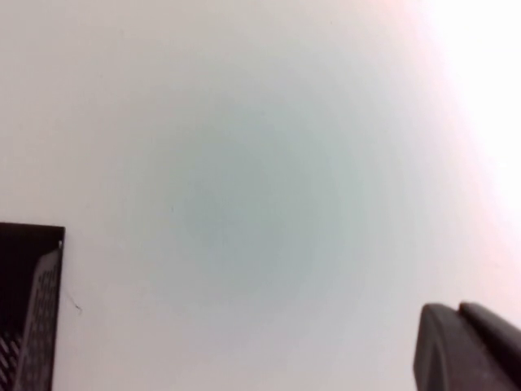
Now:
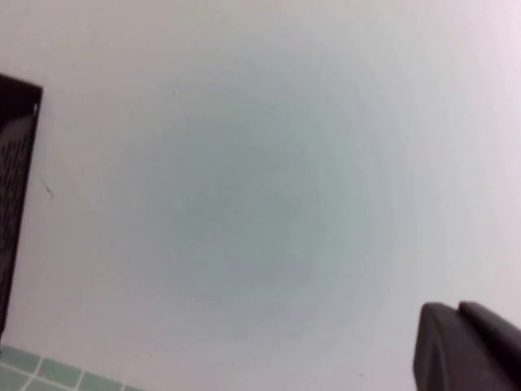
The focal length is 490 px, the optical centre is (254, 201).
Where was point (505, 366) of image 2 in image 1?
on the gripper
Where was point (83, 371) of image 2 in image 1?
out of view
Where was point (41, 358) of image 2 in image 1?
out of view
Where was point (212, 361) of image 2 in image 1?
out of view
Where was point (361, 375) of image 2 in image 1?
out of view
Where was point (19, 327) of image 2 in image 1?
out of view
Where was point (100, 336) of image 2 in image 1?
out of view
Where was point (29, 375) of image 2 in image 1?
out of view
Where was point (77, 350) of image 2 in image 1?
out of view
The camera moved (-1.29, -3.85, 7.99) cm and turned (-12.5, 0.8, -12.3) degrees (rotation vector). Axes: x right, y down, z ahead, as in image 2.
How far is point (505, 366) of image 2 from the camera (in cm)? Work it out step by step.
In image 1: it moves with the camera, so can't triangulate
Depth by eye ~ 8.7 cm
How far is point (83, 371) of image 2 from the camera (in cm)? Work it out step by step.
In image 1: out of view, so can't triangulate
Depth by eye ~ 56.0 cm
